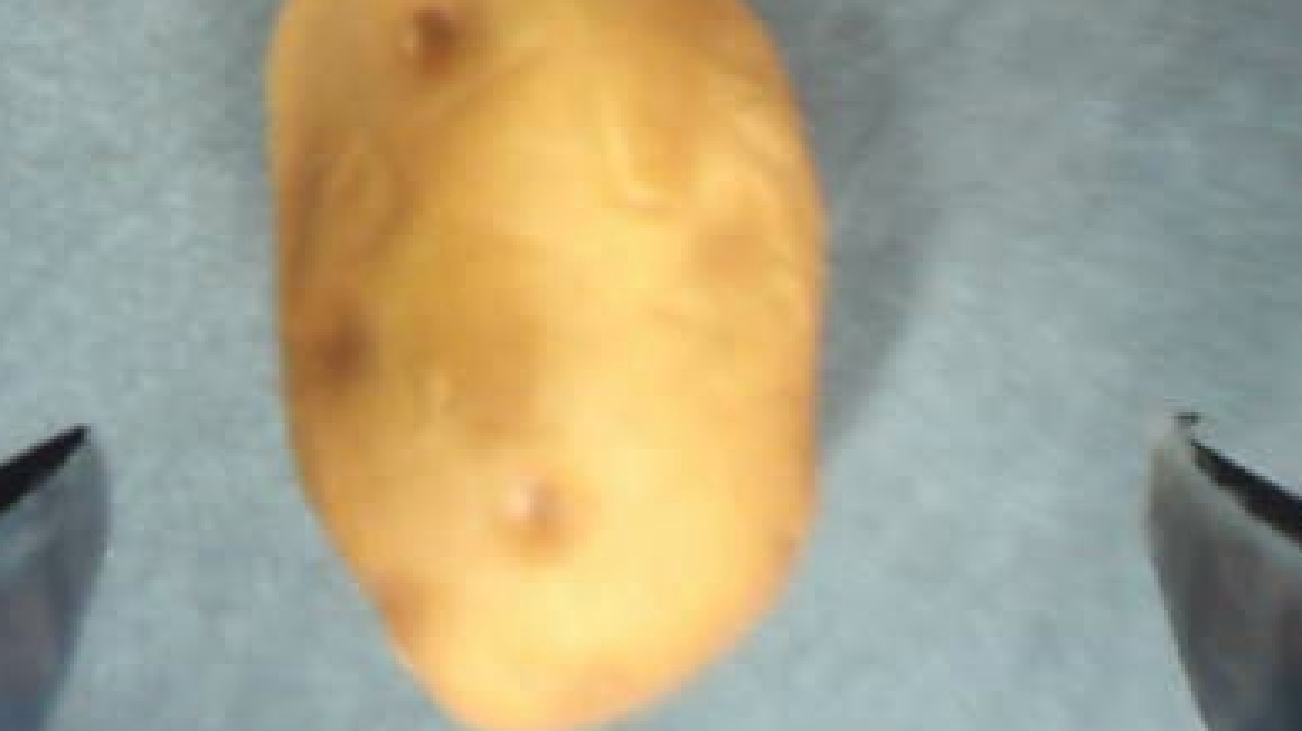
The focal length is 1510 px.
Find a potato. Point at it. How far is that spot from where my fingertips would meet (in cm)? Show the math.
Where the fingertips would meet: pixel (653, 467), depth: about 13.4 cm
Potato: pixel (548, 199), depth: about 14.4 cm
Ahead = object depth - fingertip depth = 14.4 - 13.4 = 1.0 cm
Right of the fingertips: about -1.0 cm
Down from the fingertips: about -2.4 cm
Distance = sqrt(ahead^2 + right^2 + down^2) = sqrt(1.0^2 + (-1.0)^2 + (-2.4)^2) = 2.8 cm
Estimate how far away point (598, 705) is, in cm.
14.8
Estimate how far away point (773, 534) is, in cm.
15.5
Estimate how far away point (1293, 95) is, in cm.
20.8
